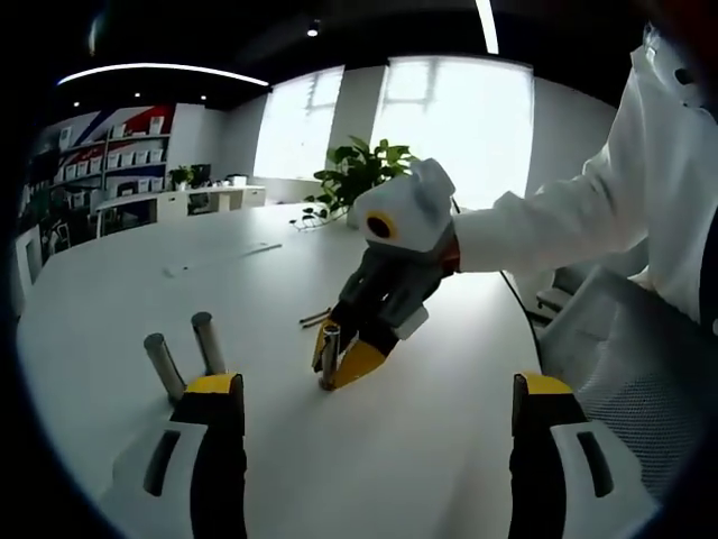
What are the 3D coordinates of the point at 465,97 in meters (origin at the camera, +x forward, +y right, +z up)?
(1.924, 0.995, 1.940)

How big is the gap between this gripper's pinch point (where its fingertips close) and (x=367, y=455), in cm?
7.7

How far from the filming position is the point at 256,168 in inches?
143.99

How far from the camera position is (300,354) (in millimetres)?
229

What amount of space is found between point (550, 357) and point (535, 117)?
103.01 inches

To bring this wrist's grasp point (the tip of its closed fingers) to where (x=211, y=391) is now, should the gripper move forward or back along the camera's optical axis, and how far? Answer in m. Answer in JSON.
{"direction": "back", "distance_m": 0.047}

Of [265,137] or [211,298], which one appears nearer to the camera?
[211,298]

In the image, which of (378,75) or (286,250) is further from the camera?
(378,75)

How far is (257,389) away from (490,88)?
298.1 centimetres

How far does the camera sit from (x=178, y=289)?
28.1 centimetres

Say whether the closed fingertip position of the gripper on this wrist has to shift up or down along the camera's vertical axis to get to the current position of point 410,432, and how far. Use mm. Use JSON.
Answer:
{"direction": "down", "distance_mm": 70}

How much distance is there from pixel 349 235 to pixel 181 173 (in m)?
2.996

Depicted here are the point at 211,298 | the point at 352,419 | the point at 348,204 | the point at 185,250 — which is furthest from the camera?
the point at 348,204

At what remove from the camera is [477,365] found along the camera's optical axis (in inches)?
9.82

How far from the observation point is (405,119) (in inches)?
90.81

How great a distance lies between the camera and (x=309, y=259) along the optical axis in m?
0.491

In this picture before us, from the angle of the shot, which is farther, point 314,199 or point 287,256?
point 314,199

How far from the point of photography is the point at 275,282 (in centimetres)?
36.9

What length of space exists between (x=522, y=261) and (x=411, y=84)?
9.706ft

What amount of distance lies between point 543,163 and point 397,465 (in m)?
2.642

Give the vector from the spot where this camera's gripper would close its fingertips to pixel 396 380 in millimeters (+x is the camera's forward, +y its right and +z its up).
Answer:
(102, 19, -46)

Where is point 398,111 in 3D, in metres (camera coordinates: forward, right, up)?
(2.307, 0.290, 1.909)

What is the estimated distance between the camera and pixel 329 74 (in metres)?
2.585

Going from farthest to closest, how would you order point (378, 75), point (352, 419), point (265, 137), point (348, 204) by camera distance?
point (265, 137) → point (378, 75) → point (348, 204) → point (352, 419)

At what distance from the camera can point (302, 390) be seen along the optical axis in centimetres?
18.6

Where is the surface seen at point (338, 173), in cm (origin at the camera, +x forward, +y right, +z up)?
(76.6, -12.4, 35.0)

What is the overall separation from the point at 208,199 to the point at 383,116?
319.0 centimetres
